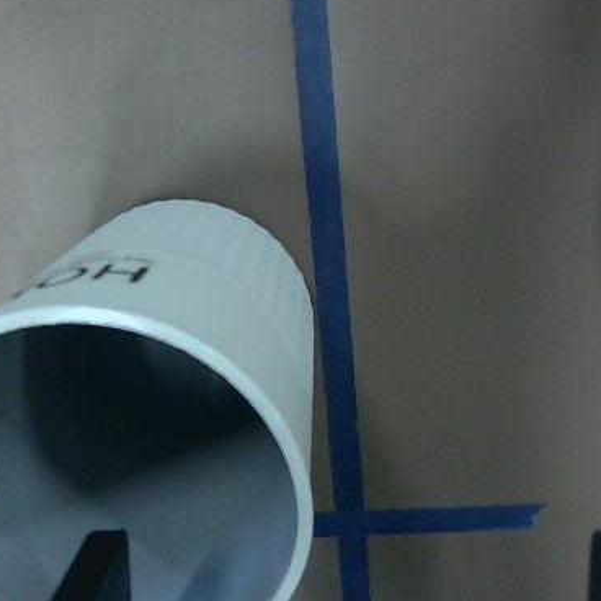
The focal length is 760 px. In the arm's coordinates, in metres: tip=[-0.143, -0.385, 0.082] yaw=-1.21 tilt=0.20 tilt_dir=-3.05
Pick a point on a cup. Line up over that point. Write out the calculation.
Cup: at (133, 394)
Going straight down, the gripper lands at: (349, 382)
Error right in the image ≈ -0.069 m
Error up in the image ≈ -0.004 m
Image right, in the arm's axes = (cos(yaw), sin(yaw)) = (cos(-1.21), sin(-1.21)) = (0.353, -0.936)
Image up, in the arm's axes = (-sin(yaw), cos(yaw)) = (0.936, 0.353)
Move = error right · image right + error up · image up = -0.069 · (0.353, -0.936) + (-0.004) · (0.936, 0.353) = (-0.028, 0.063) m
Goal = tip + move = (-0.143, -0.385) + (-0.028, 0.063) = (-0.171, -0.322) m
Length of the move = √((-0.028)² + 0.063²) = 0.069 m
Lined up before moving (within 0.02 m)? 0.069 ≥ 0.02, so no
